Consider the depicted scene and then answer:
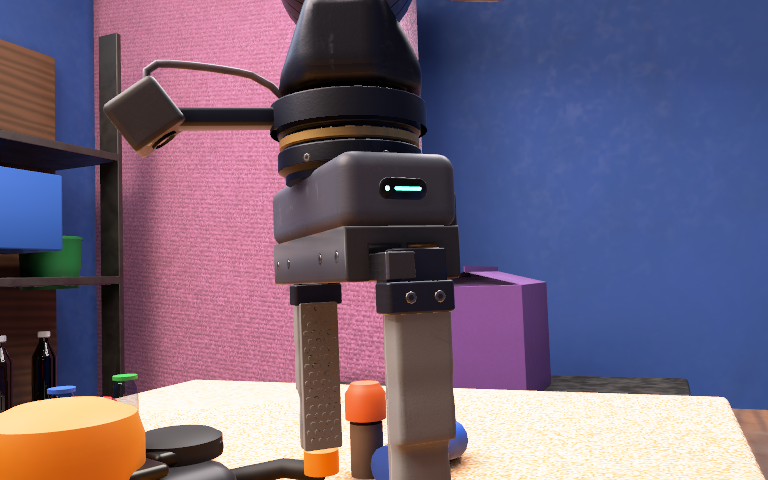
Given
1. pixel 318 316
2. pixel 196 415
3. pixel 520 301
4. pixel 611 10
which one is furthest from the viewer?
pixel 611 10

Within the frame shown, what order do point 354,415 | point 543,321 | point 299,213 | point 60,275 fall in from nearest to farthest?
point 299,213 < point 354,415 < point 543,321 < point 60,275

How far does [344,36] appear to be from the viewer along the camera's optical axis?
264 mm

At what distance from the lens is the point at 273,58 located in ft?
7.244

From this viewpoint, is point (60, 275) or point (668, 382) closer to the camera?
point (668, 382)

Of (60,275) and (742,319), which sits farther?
(742,319)

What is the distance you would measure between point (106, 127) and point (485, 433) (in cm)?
184.5

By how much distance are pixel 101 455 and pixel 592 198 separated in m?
2.223

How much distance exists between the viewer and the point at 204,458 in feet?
1.648

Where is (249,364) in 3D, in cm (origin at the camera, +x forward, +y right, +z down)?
(219.7, -44.6, 41.3)

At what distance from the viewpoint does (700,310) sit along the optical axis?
2.264m

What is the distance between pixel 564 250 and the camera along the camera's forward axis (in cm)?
244.8

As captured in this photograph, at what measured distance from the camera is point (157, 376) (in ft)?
7.692

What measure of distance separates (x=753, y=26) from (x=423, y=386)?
97.62 inches

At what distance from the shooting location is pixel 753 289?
220.4 cm

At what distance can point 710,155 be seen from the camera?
2.271 metres

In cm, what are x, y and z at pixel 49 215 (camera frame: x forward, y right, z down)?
(188.9, -95.4, -7.0)

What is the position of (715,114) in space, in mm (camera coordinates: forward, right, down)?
(2270, 1135, -430)

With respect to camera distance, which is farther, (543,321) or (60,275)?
(60,275)

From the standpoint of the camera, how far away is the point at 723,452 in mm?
675

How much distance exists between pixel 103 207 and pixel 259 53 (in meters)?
0.727

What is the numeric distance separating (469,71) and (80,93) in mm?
1476

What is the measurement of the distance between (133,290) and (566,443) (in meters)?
2.006
